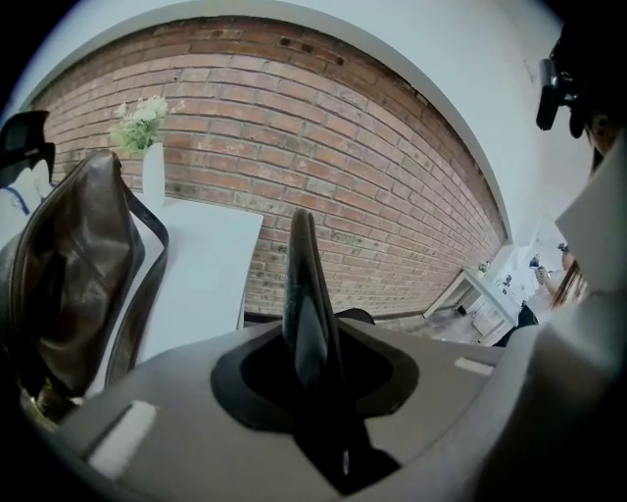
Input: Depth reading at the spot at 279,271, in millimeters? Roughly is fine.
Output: 707 millimetres
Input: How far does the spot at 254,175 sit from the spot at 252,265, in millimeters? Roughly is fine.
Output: 395 millimetres
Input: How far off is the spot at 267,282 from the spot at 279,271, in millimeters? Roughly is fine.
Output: 102 millimetres
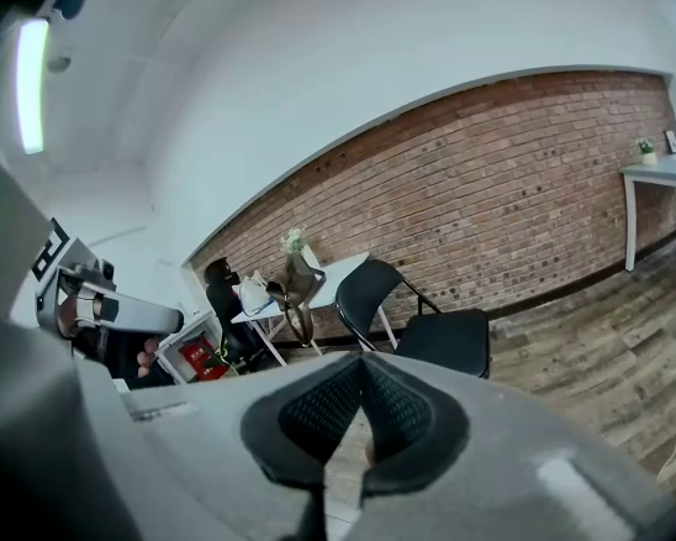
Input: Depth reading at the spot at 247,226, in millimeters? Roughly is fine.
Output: 1541 millimetres
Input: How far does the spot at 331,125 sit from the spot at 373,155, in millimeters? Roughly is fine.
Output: 289 millimetres
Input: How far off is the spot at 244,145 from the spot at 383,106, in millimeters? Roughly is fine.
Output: 945 millimetres
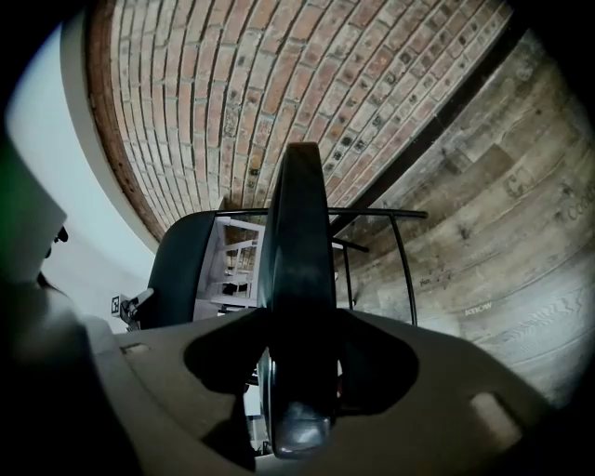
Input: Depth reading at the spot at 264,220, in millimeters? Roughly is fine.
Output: 825 millimetres
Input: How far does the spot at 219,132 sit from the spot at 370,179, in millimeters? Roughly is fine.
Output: 656 millimetres
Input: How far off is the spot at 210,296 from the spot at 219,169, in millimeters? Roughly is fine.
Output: 517 millimetres
